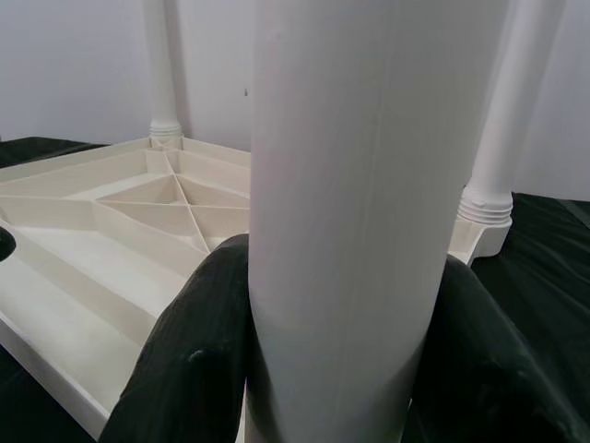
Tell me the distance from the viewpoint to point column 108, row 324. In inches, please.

about 9.5 in

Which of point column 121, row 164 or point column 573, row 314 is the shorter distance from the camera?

point column 573, row 314

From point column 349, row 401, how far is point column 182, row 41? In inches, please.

about 25.7 in

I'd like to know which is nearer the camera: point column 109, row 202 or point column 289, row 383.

point column 289, row 383

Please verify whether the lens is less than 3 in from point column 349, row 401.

yes

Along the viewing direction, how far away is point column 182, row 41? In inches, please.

about 23.8 in

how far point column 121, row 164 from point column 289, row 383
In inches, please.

about 21.5 in

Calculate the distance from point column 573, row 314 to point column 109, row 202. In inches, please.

about 16.6 in

